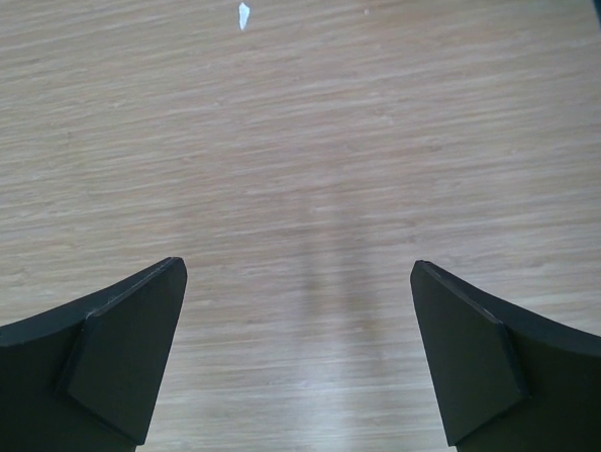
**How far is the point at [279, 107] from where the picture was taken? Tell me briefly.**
The point at [279, 107] sits 35.1 centimeters from the camera.

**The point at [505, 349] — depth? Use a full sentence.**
The point at [505, 349] lies at roughly 8.2 centimeters from the camera.

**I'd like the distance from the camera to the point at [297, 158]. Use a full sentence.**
From the lens, the point at [297, 158] is about 33.9 centimeters away.

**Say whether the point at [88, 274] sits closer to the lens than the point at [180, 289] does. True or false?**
False.

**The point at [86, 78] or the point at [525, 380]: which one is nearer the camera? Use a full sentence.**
Of the point at [86, 78] and the point at [525, 380], the one in front from the camera's view is the point at [525, 380].

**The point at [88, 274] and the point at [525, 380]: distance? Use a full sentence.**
The direct distance between the point at [88, 274] and the point at [525, 380] works out to 36.1 centimeters.

